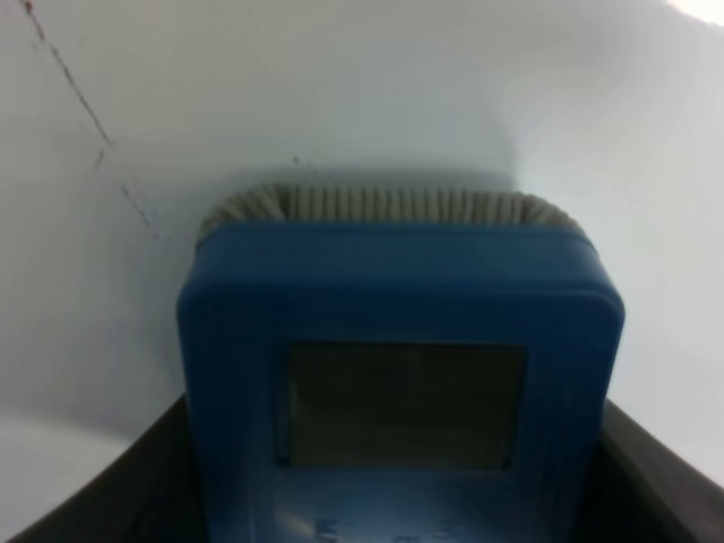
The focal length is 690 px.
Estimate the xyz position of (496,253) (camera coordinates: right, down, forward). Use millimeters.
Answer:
(17, -2, 91)

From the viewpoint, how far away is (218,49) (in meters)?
0.096

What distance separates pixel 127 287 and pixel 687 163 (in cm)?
9.3

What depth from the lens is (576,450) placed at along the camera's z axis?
98 millimetres

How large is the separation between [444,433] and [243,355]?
30mm

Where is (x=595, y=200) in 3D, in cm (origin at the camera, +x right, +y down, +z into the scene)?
(3.8, -1.2, 11.3)

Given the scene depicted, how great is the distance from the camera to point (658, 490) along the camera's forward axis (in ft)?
0.271

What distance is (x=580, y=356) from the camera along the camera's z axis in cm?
9.0

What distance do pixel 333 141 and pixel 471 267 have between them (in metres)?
0.031

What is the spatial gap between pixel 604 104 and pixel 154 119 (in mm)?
67

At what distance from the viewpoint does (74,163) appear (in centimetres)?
10.1

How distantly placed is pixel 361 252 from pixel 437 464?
34 mm

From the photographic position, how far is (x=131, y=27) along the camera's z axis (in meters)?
0.094

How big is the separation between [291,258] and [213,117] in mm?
27

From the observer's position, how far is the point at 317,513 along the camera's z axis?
0.342 feet

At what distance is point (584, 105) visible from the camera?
4.15 inches

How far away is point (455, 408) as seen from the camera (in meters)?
0.095

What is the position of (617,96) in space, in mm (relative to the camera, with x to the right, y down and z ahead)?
(38, -27, 105)
